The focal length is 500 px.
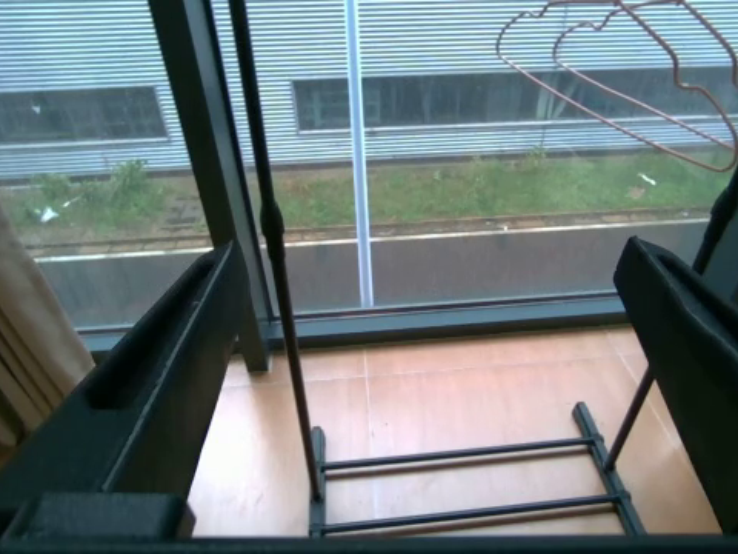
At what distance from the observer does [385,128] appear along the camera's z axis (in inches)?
49.49

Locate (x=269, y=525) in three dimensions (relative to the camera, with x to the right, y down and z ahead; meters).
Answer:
(-0.231, 0.580, 1.184)

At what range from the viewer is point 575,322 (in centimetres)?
157.1

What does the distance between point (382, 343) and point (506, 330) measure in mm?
397

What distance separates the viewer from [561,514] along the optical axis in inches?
45.27

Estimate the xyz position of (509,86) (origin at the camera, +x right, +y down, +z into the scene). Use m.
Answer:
(0.343, -0.466, 1.213)

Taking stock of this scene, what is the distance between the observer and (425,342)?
1579 millimetres

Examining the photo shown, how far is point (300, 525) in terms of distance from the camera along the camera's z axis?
3.837 ft

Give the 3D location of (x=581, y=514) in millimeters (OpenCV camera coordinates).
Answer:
(500, 560, 1151)

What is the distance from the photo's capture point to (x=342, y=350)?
157.4cm

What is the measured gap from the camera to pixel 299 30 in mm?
1117

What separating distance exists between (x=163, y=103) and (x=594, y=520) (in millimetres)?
1395

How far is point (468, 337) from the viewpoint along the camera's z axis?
1582mm

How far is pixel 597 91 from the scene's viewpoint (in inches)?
47.81
